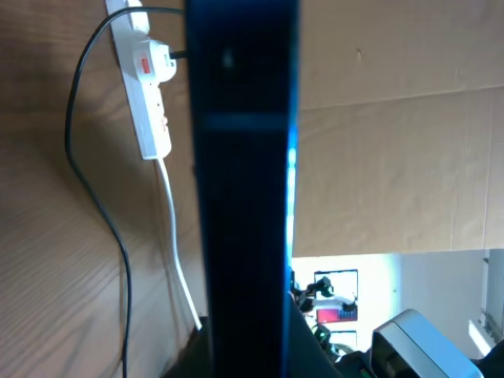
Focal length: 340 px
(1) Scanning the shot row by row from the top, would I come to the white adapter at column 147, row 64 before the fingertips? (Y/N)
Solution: Y.
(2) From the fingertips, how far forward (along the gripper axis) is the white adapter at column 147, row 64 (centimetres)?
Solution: It's 37.2 cm.
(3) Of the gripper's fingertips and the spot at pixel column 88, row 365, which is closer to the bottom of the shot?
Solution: The spot at pixel column 88, row 365 is nearer the bottom of the shot than the gripper's fingertips.
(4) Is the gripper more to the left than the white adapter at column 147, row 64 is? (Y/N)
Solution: N
